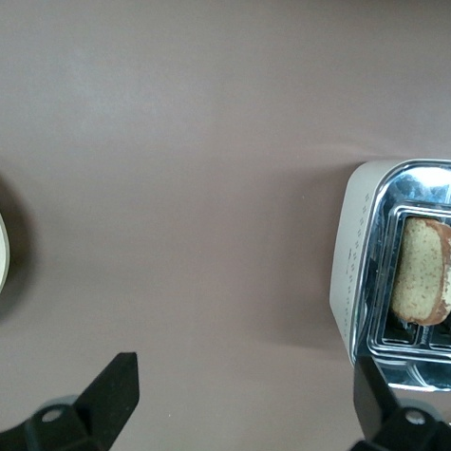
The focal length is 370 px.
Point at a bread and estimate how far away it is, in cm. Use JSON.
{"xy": [424, 293], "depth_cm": 35.0}
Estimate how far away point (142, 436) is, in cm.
61.9
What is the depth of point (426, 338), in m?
0.40
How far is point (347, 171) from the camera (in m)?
0.54
